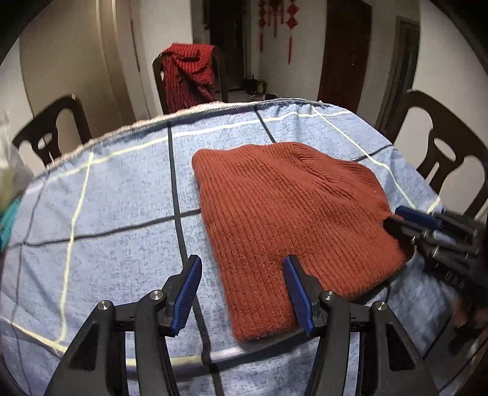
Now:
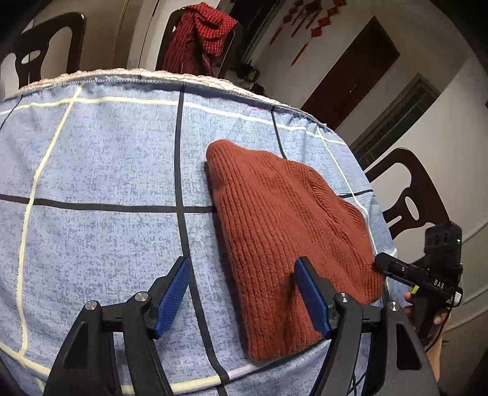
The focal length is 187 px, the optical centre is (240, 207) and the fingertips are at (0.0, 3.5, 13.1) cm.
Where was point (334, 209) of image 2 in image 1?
[328, 171]
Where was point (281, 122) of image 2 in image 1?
[268, 116]
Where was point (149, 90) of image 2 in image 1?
[143, 136]
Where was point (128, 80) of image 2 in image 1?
[125, 135]
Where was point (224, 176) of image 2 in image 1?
[200, 179]
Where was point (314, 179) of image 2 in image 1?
[301, 150]
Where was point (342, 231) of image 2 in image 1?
[341, 189]
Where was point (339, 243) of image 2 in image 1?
[336, 202]
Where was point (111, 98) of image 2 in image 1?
[117, 153]
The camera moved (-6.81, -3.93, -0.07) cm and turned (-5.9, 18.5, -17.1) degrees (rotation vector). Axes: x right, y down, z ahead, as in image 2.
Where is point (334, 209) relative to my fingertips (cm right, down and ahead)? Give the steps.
In image 1: (328, 171)
Lens distortion: small
With the camera's turn undone = (328, 171) rotated by (5.9, -18.5, 17.1) degrees = (272, 172)
Shift in x = 272 - 334 = -62 px
Pixels from centre = 272 - 240 = 32 px
Depth = (focal length · move right - pixels from centre · move ahead) / shift = (187 · (-6.81) - 32 · (-0.07)) / (-62) = (-1273.47 - (-2.24)) / (-62) = -1271.23 / (-62) = 20.5 cm
Right of the camera ≈ 11.2 cm
Down from the camera ≈ 0.3 cm
Offset = (right, down, depth) - fingertips = (11.2, 0.3, 20.5) - (0.0, 3.5, 13.1) = (11.2, -3.2, 7.4) cm
Is that point where the fingertips would close? no
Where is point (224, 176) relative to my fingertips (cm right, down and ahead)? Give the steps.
In image 1: (200, 179)
Lens distortion: small
With the camera's turn undone = (200, 179) rotated by (5.9, -18.5, 17.1) degrees = (144, 132)
Shift in x = 144 - 224 = -80 px
Pixels from centre = 144 - 240 = -96 px
Depth = (focal length · move right - pixels from centre · move ahead) / shift = (187 · (-6.81) - (-96) · (-0.07)) / (-80) = (-1273.47 - 6.72) / (-80) = -1280.19 / (-80) = 16.0 cm
Right of the camera = (x - centre x) · depth / focal length = (224 - 240) · 16.0 / 187 = -1.4 cm
Down from the camera = (y - centre y) · depth / focal length = (176 - 207) · 16.0 / 187 = -2.7 cm
Offset = (right, down, depth) - fingertips = (-1.4, -2.7, 16.0) - (0.0, 3.5, 13.1) = (-1.4, -6.2, 2.9) cm
Is that point where the fingertips would close? no
